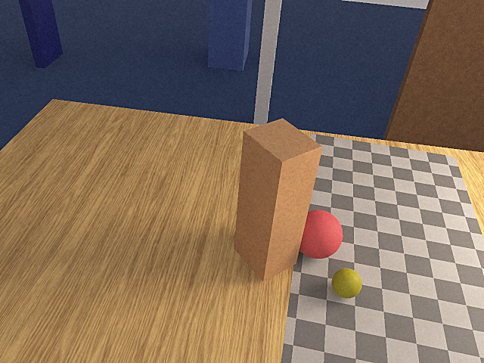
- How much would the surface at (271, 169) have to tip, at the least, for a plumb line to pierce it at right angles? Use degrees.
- About 90 degrees
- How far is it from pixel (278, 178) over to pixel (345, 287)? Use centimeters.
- About 19.0 centimetres
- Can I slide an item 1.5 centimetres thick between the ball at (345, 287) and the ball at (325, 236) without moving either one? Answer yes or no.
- Yes
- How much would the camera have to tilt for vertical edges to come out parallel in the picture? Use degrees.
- About 39 degrees
